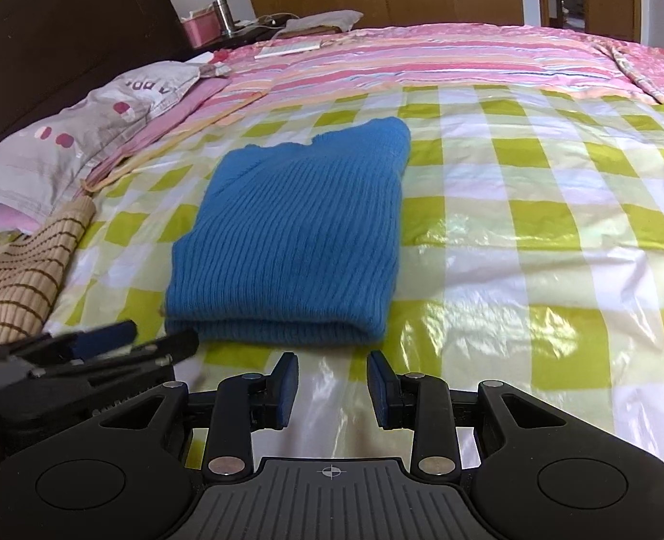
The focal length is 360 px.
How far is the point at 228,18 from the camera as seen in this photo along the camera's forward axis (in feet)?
4.064

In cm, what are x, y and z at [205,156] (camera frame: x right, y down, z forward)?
(-17.5, -15.7, 45.8)

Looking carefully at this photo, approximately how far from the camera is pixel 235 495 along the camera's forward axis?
0.160 ft

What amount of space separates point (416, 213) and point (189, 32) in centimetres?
149.4

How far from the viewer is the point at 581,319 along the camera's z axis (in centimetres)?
18.7

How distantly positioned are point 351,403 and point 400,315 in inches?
2.48

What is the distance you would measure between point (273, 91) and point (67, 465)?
0.773 meters

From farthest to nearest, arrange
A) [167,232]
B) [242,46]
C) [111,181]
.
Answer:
[242,46], [111,181], [167,232]

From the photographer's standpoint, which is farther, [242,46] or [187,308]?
[242,46]

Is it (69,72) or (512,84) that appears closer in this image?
(512,84)

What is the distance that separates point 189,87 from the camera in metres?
0.743

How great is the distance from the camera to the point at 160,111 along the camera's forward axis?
0.687 metres

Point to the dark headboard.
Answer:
[59,33]

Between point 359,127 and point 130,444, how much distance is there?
1.133 ft

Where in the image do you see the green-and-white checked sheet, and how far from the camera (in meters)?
(549, 240), 0.235 meters

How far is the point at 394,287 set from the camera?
231 millimetres

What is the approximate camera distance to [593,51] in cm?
60.4

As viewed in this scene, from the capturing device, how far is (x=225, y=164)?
1.059 feet

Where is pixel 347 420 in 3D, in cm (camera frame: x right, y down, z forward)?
(0.9, 8.5, 18.9)
